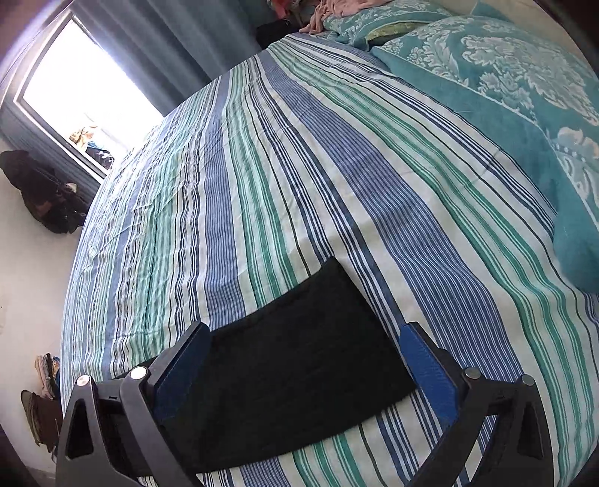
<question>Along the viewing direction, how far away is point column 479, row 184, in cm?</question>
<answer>The camera is 17 cm from point column 479, row 184.</answer>
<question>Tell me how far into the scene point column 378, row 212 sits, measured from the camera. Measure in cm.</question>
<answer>That's 21 cm.</answer>
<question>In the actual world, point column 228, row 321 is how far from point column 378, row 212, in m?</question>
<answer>Estimated: 0.19 m.</answer>
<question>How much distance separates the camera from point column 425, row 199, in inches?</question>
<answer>Approximately 8 in.</answer>
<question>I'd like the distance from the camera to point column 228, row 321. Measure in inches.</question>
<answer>Point column 228, row 321 sits about 9 in away.</answer>
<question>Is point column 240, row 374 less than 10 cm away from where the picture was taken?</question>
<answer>No</answer>
